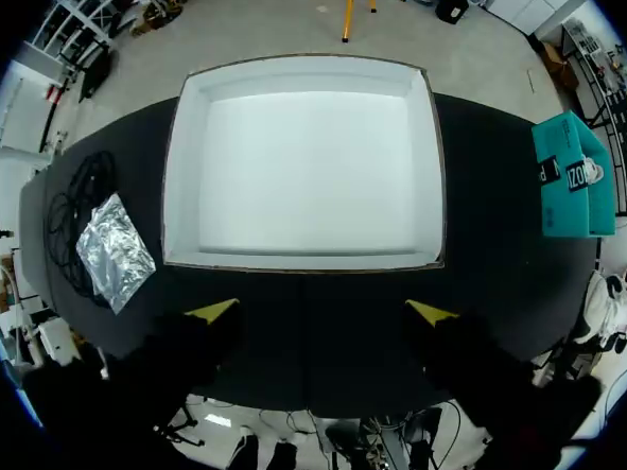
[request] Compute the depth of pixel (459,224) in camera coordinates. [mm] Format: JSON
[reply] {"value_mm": 343}
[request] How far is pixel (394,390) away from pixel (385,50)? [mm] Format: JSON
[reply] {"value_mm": 1287}
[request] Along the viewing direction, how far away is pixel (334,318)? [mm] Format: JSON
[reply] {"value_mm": 361}
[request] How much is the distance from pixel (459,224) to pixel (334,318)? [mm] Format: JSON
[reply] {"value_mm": 280}
